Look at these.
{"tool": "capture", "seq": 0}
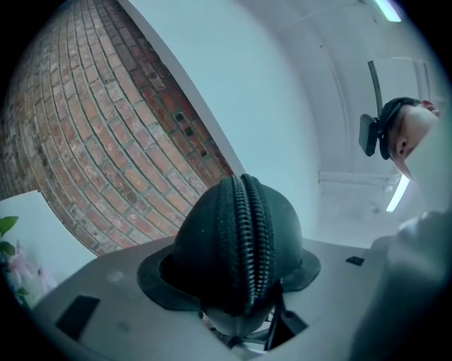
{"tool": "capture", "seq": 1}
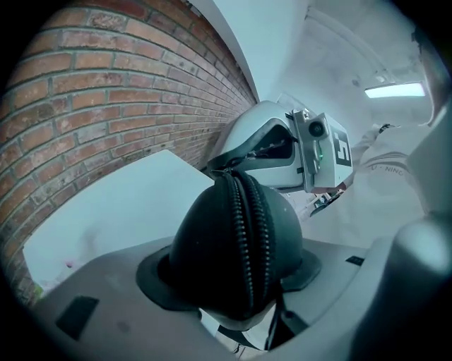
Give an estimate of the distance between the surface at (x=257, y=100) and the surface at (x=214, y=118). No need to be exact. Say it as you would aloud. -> one thousand two hundred eighteen millimetres
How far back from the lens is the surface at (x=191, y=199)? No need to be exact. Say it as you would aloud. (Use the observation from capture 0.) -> four hundred sixty-nine millimetres
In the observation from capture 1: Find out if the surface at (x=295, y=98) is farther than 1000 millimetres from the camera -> yes
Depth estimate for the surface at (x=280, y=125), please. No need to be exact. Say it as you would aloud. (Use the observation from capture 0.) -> six hundred twelve millimetres
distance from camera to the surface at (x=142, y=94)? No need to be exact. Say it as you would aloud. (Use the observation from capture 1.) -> two hundred eighty-four millimetres
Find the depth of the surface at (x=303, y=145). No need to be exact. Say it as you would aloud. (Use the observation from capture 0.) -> nine hundred nineteen millimetres
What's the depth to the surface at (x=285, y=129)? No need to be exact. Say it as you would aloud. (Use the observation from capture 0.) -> six hundred forty-eight millimetres
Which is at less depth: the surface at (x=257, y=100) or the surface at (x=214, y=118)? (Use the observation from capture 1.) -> the surface at (x=214, y=118)
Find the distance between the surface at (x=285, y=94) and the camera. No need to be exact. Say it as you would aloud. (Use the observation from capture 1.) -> two thousand one hundred thirty-three millimetres
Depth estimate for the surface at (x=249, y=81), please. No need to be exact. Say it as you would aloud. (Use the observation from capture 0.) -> four hundred twenty-five millimetres
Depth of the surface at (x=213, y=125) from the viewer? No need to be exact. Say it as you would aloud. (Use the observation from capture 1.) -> one thousand fifty-two millimetres
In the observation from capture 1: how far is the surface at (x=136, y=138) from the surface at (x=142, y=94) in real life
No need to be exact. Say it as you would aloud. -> one hundred ninety-six millimetres
